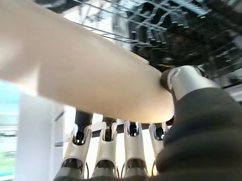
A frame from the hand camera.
The z-distance from the camera to the cream plate at pixel [63, 71] is 8.0 centimetres.
Pixel [79, 136] sits deeper in the scene than pixel [42, 59], by 3.0 centimetres.
In this image, the depth of pixel [129, 125] is roughly 11.9 centimetres.
The estimated depth of pixel [0, 38] from the camera is 7.2 centimetres.
The image puts pixel [42, 36] at a depth of 7.6 centimetres.
